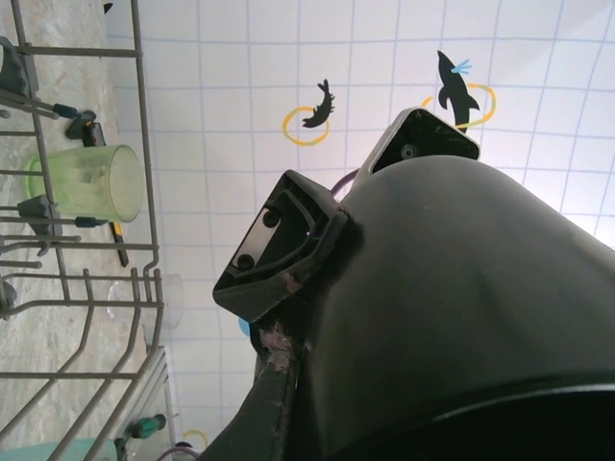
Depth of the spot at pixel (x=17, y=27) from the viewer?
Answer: Looks like 10.3 inches.
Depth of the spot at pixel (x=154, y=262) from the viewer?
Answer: Looks like 12.3 inches.
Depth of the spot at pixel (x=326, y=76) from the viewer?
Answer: Looks like 25.0 inches.
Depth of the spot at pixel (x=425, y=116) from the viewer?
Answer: Looks like 7.3 inches.
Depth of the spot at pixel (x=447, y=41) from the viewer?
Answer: Looks like 24.5 inches.
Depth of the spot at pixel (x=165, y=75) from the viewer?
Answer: Looks like 24.7 inches.
